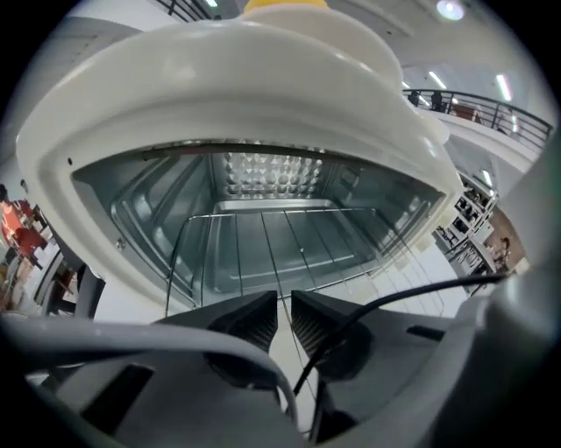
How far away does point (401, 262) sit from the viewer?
206 mm

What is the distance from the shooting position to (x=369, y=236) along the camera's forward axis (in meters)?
0.259

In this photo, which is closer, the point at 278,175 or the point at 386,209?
the point at 386,209

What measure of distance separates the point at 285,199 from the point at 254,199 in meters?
0.081

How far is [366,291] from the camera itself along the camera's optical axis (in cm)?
23.9

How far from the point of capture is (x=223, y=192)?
11.49 inches

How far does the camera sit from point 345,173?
0.971 feet

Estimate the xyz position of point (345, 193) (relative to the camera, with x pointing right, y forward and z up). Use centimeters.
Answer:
(15.9, 31.2, 8.2)

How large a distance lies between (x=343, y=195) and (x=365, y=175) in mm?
86

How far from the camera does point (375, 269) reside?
0.245 meters

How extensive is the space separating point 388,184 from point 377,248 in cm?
13.2

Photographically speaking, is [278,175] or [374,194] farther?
[278,175]

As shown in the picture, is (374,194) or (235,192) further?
(235,192)

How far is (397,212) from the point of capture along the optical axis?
0.189 meters

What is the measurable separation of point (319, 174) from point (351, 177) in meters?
0.082

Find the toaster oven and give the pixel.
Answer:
[262, 95]

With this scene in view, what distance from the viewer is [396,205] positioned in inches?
7.45

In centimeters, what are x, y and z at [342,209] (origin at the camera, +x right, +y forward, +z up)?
(15.6, 33.1, 4.3)
